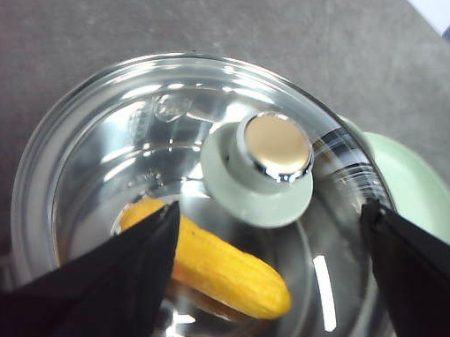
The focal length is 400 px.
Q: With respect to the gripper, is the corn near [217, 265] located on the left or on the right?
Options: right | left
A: left
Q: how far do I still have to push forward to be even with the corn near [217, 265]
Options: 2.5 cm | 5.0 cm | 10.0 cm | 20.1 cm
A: 10.0 cm
